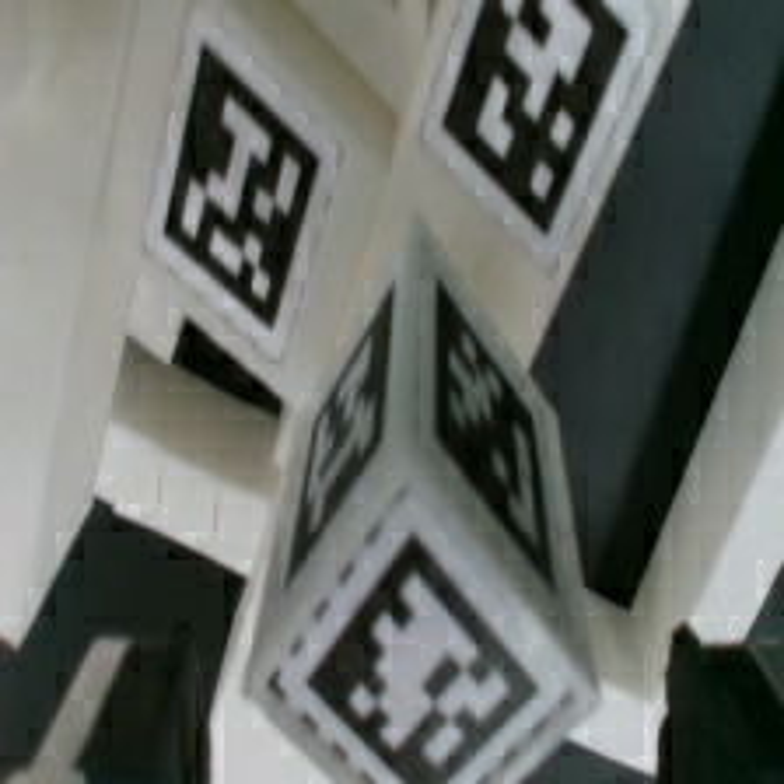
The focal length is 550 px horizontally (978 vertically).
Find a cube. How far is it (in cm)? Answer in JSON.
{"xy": [421, 491], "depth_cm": 5.6}
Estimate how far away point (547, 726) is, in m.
0.065
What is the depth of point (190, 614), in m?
0.250
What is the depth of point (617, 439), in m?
0.212
